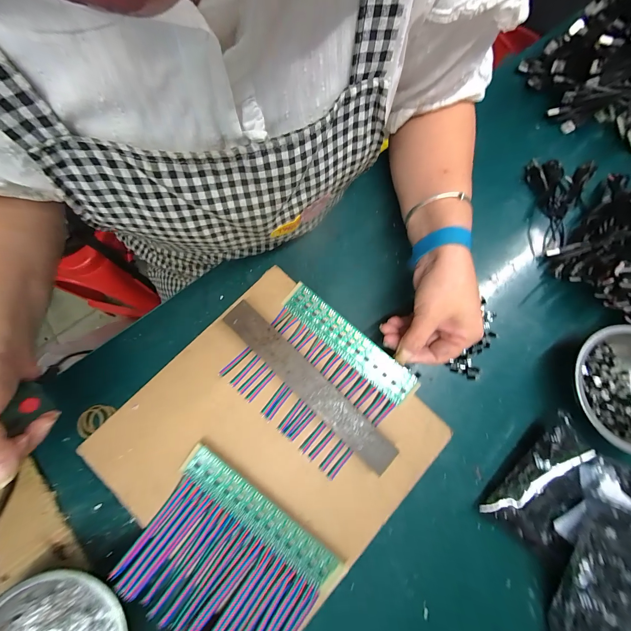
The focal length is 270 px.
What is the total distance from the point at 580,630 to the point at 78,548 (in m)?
0.486

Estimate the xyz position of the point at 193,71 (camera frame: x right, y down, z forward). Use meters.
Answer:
(-0.071, -0.143, 0.156)

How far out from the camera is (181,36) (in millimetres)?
144

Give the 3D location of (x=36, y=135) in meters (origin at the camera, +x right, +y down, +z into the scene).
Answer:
(-0.165, -0.106, 0.158)

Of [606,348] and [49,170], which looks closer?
[49,170]

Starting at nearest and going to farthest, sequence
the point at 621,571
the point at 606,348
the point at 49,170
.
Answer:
1. the point at 49,170
2. the point at 621,571
3. the point at 606,348

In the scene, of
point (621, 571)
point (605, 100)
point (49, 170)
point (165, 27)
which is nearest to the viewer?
point (165, 27)

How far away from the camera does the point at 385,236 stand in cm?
35.0

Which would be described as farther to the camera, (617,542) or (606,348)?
(606,348)

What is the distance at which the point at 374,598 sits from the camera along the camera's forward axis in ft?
0.870

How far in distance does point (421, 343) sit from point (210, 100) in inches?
9.89

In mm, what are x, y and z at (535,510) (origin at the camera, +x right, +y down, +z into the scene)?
(225, 201, 274)

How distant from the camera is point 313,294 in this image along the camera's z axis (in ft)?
0.945

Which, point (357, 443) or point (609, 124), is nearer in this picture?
point (357, 443)

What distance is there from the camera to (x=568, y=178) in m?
0.367

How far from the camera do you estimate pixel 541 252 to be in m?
0.348

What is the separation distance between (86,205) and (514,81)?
58.3 cm

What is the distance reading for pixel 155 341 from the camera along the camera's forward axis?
313 mm

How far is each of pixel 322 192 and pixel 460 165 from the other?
0.155 meters

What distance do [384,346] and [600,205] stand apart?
36.2cm

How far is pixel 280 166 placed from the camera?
207 mm

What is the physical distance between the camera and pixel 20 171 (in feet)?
0.593

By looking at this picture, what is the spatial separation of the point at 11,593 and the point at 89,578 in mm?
66
